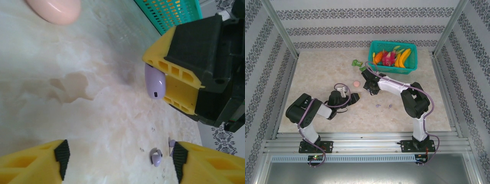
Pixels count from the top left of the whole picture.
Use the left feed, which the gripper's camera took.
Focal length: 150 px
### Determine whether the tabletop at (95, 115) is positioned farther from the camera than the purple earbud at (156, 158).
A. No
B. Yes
A.

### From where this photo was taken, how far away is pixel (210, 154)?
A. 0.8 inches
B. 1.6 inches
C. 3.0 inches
C.

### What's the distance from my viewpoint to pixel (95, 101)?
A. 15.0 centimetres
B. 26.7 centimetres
A.

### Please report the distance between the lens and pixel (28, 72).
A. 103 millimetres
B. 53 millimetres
A.

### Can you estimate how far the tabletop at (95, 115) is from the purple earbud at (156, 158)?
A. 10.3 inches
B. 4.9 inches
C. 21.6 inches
B.

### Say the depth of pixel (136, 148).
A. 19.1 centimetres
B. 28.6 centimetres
A.

